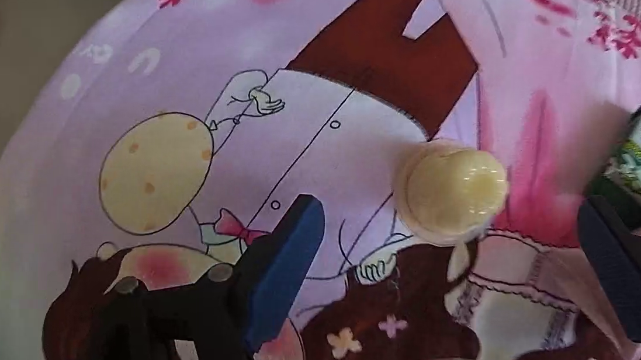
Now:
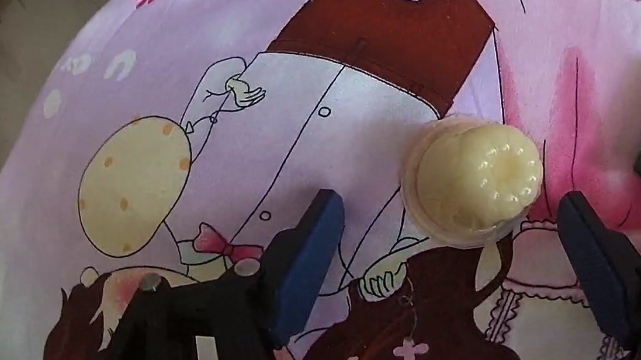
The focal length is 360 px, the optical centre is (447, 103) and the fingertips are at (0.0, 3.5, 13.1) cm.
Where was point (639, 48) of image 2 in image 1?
[600, 93]
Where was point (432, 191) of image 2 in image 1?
[419, 198]
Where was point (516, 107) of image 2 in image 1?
[490, 136]
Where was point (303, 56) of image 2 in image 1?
[318, 77]
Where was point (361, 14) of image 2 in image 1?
[368, 46]
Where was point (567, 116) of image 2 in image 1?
[530, 147]
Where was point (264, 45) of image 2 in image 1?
[284, 63]
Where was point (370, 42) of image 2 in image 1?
[375, 71]
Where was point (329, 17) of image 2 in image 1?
[341, 46]
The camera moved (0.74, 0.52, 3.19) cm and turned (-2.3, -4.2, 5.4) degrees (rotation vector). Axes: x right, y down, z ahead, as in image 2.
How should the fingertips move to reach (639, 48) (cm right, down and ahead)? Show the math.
Match in image 1: (600, 93)
Lens distortion: too large to triangulate
Depth ~ 17.0 cm
Right of the camera ~ 10.2 cm
Down from the camera ~ -2.9 cm
Offset = (right, down, depth) - fingertips = (10.2, -2.9, 17.0) - (0.0, 3.5, 13.1) = (10.2, -6.4, 3.9) cm
Would closing now pinch that exact spot? no
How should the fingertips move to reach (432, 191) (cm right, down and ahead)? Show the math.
Match in image 1: (419, 198)
Lens distortion: small
With the camera's turn undone = (419, 198) rotated by (2.3, 4.2, -5.4) degrees = (454, 183)
Disparity in x = 454 - 432 = 22 px
Pixels from centre = 454 - 447 = 7 px
Depth = (focal length * move right - pixels from centre * move ahead) / disparity = (360 * 0.74 - 7 * 3.19) / 22 = (266.4 - 22.33) / 22 = 244.07 / 22 = 11.1 cm
Right of the camera = (x - centre x) * depth / focal length = (432 - 447) * 11.1 / 360 = -0.5 cm
Down from the camera = (y - centre y) * depth / focal length = (191 - 103) * 11.1 / 360 = 2.7 cm
Offset = (right, down, depth) - fingertips = (-0.5, 2.7, 11.1) - (0.0, 3.5, 13.1) = (-0.5, -0.8, -2.0) cm
Would closing now pinch that exact spot? maybe
